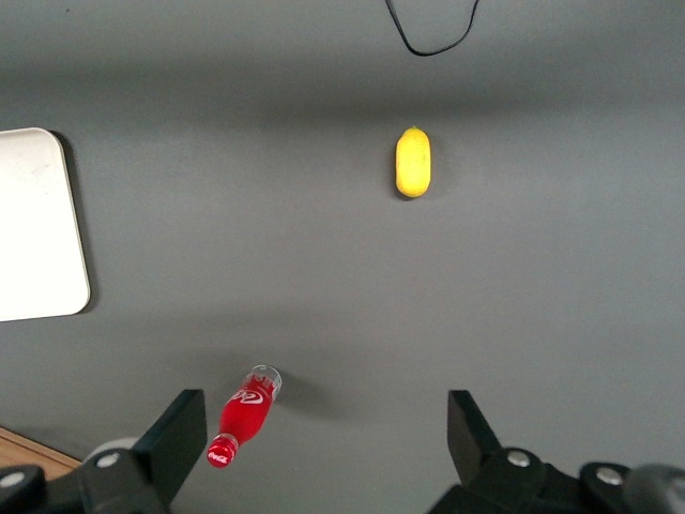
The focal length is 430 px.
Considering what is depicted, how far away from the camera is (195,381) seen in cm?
63.1

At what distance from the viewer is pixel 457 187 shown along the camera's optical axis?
1.835 ft

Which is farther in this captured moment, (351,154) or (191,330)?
(191,330)

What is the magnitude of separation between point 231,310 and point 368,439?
0.272 m

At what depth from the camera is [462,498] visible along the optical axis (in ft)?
0.288

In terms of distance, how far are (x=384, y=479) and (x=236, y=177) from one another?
484mm

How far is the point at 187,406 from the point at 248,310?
47.6 cm

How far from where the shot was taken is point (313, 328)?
596 millimetres

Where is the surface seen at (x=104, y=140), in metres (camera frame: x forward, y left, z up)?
(0.567, 0.324, 0.150)

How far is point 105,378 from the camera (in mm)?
619

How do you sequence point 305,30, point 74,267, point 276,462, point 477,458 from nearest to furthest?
point 477,458 → point 305,30 → point 74,267 → point 276,462

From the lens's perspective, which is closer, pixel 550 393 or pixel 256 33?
pixel 256 33

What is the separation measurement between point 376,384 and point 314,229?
0.237 meters

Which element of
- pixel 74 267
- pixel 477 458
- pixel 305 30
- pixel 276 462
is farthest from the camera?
pixel 276 462

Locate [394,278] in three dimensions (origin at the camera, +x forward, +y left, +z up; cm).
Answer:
(58.1, -6.2, -3.4)

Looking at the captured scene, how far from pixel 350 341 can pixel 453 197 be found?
242mm

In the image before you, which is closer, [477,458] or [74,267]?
[477,458]

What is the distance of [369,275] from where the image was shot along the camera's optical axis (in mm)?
581

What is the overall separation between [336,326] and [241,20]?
1.360ft

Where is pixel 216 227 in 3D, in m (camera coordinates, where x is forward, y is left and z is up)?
(0.578, 0.180, 0.036)

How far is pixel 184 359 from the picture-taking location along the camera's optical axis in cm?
61.1

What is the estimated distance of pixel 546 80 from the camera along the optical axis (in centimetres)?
53.8

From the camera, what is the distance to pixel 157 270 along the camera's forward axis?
58.9 cm
